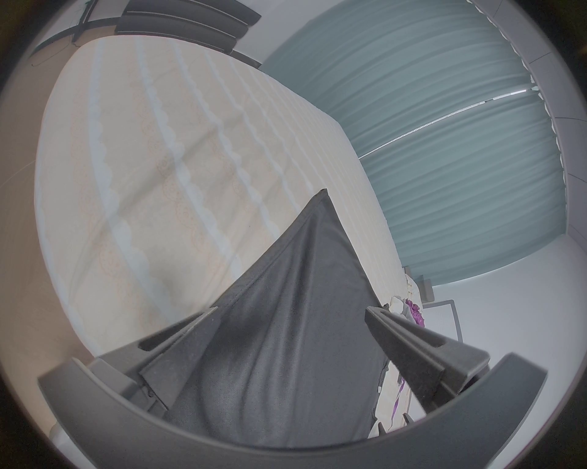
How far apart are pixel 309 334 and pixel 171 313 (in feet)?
0.579

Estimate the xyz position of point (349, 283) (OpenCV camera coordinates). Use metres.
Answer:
(0.122, 0.107, 0.328)

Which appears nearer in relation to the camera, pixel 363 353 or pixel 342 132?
pixel 363 353

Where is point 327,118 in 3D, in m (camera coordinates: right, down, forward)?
(0.213, -0.723, 0.838)

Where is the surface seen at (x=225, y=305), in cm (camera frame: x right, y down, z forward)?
(-6.3, 6.6, 13.4)

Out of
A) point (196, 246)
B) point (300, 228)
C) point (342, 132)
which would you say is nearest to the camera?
point (196, 246)

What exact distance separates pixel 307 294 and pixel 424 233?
1.760 metres

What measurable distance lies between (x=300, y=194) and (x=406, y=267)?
75.72 inches

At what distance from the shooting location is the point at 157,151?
0.117m

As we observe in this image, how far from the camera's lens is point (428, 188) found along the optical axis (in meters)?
1.170

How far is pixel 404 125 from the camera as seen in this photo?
1.050m

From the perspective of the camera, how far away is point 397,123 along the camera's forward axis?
1.070 m

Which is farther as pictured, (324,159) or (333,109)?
(333,109)

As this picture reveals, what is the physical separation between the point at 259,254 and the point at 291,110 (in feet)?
1.572

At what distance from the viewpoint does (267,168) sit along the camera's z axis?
0.242 meters

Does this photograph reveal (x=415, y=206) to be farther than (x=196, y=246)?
Yes

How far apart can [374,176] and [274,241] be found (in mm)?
1534

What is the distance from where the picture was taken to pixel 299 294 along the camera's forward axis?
0.208 meters

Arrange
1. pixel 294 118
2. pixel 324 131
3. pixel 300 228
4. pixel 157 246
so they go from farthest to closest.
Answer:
pixel 324 131 → pixel 294 118 → pixel 300 228 → pixel 157 246

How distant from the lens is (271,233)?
21.1 cm

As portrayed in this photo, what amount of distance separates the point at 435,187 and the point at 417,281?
3.711 ft

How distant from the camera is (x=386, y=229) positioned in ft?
3.435

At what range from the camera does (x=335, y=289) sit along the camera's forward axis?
0.281 meters
